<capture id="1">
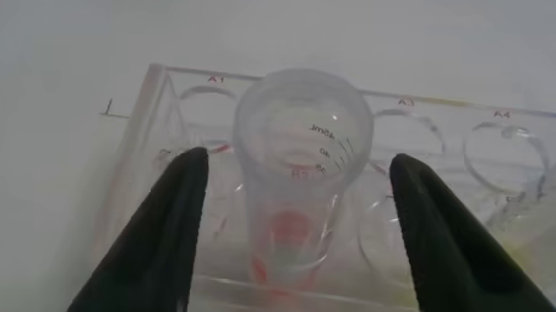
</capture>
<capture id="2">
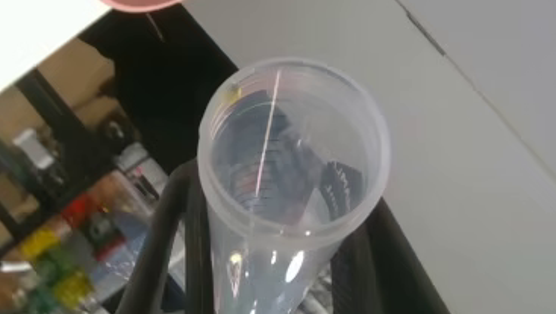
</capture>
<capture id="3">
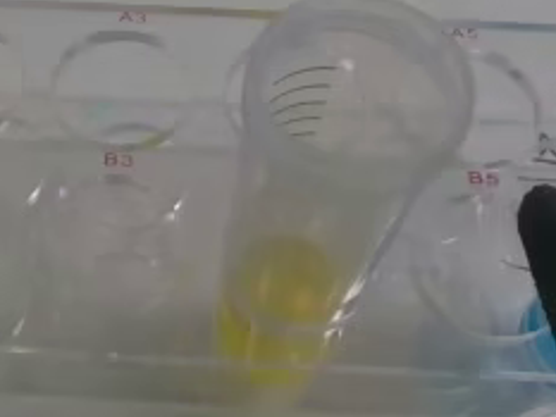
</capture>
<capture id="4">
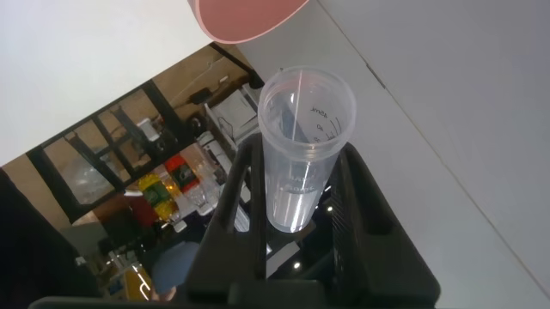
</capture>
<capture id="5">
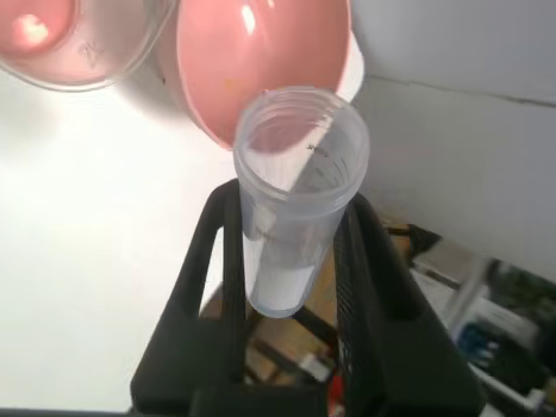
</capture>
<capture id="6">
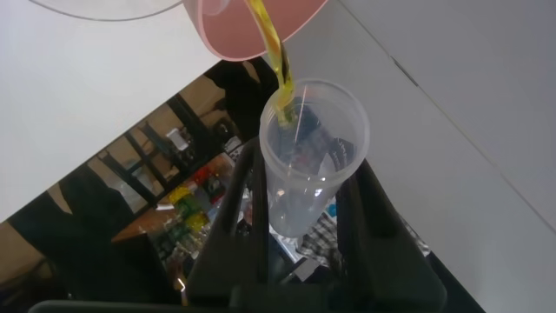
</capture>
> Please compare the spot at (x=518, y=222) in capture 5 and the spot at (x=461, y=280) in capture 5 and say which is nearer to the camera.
the spot at (x=518, y=222) in capture 5
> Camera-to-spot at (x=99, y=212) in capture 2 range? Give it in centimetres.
80.7 cm
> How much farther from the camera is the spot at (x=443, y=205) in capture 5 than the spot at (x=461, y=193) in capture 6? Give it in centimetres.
20.2 cm
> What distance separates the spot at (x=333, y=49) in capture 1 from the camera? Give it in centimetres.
26.5 cm
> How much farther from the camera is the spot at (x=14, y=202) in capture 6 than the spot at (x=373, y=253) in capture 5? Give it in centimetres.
21.0 cm
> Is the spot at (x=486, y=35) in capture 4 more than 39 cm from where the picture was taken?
no
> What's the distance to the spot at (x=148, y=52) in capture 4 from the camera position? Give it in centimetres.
30.6 cm
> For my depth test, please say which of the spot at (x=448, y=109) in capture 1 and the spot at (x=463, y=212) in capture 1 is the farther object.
the spot at (x=448, y=109) in capture 1
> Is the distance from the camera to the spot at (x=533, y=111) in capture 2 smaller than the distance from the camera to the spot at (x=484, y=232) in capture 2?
yes
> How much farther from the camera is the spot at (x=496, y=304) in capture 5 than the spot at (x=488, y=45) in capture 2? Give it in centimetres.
216.6 cm
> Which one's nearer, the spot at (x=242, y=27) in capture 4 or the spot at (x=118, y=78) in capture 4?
the spot at (x=242, y=27) in capture 4
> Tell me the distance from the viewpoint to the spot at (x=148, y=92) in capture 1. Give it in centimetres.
23.5 cm
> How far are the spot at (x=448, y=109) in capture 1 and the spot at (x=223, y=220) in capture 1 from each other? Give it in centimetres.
15.0 cm
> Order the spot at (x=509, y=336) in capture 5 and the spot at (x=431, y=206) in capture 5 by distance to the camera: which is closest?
the spot at (x=431, y=206) in capture 5
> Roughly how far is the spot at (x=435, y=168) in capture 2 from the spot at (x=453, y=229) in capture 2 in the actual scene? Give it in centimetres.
6.6 cm
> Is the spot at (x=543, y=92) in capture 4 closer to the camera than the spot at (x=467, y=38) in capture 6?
yes
